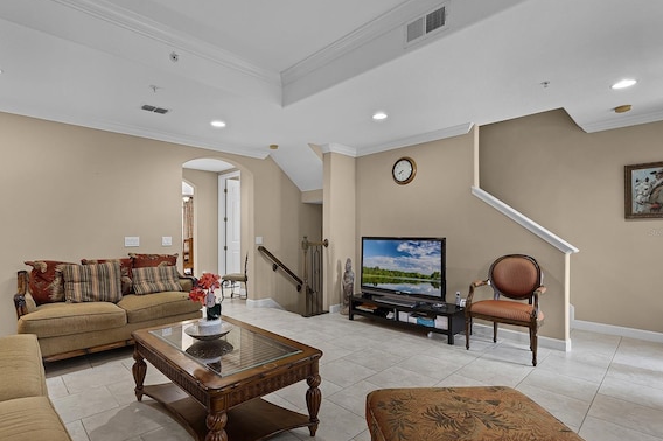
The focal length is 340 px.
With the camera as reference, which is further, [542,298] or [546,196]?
[546,196]

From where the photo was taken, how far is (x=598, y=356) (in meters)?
3.43

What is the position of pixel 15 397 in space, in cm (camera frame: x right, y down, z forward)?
(-145, 81, 146)

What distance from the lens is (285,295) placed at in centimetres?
606

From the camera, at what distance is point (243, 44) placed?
2.90m

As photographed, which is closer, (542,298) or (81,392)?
(81,392)

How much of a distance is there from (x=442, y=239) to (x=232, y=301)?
3.86m

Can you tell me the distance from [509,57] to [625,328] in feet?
11.7

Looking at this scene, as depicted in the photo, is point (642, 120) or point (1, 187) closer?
point (1, 187)

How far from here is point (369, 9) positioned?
8.33 feet

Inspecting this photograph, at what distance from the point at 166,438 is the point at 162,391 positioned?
44cm

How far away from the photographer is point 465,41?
2448mm

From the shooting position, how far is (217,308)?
2246mm

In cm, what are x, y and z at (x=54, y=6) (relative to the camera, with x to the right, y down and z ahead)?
(-183, -141, 219)

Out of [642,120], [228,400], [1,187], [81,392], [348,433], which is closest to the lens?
[228,400]

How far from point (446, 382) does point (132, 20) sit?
12.2ft

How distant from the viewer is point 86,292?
3268 millimetres

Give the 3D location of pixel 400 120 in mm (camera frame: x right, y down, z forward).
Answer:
(823, -1190, 4143)

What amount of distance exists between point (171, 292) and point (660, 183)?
5.59 m

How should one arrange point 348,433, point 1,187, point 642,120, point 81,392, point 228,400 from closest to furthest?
point 228,400, point 348,433, point 81,392, point 1,187, point 642,120

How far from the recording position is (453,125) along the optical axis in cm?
436

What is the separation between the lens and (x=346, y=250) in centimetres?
542

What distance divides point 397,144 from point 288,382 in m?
3.93
